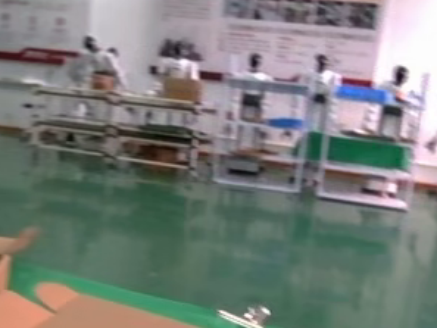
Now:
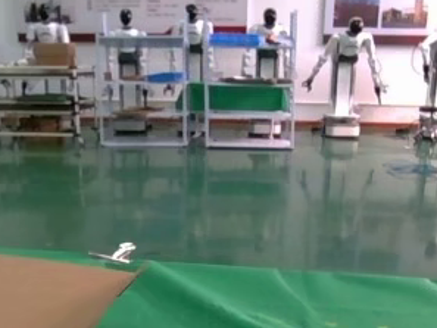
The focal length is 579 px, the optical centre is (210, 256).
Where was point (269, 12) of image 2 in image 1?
[401, 70]
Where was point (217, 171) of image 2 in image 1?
[324, 222]
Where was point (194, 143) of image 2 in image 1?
[305, 191]
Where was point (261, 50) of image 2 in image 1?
[386, 107]
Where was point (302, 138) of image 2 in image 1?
[417, 200]
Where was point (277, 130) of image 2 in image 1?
[392, 188]
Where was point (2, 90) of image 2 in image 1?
[127, 117]
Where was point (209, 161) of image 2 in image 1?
[317, 211]
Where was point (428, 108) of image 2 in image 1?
out of view
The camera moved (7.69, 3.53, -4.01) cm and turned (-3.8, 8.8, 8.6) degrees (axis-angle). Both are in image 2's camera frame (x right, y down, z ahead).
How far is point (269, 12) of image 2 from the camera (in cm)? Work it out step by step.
In image 1: (401, 70)
Lens distortion: small
Without the rotation = (401, 70) rotated by (3.8, -8.8, -8.6) degrees = (278, 14)
Disparity in x = 278 - 269 = 9 px, too small to triangulate
Estimated depth ~ 488.7 cm
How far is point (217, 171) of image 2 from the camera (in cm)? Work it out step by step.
In image 1: (324, 222)
Lens distortion: small
Without the rotation = (324, 222) rotated by (3.8, -8.8, -8.6) degrees = (225, 174)
Disparity in x = 225 - 217 = 8 px, too small to triangulate
Estimated depth ~ 438.0 cm
